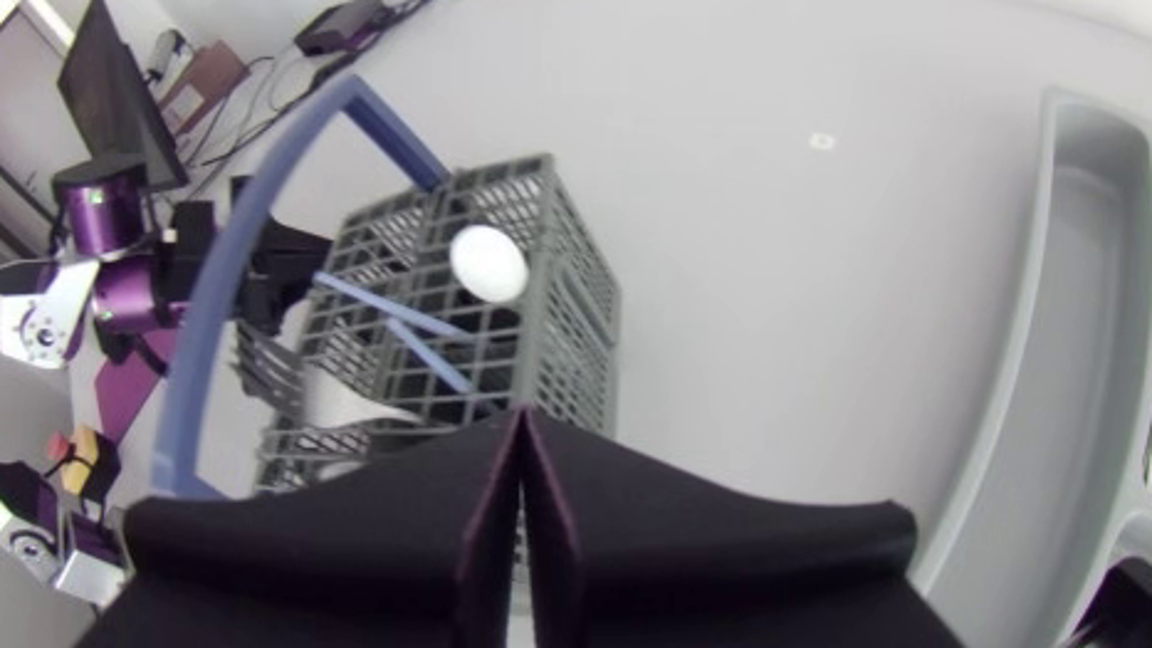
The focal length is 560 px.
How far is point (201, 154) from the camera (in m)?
1.124
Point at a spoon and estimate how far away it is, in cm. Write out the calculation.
Pixel: (483, 258)
Endpoints: (464, 288), (511, 241)
Span in pixels = √((511 − 464)² + (288 − 241)²) = 66 px
Actual span ≈ 3.1 cm
Depth = focal length × actual span / span in pixels = 560 × 3.1 / 66 = 26.3 cm
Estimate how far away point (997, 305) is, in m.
0.236
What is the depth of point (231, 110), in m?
1.218
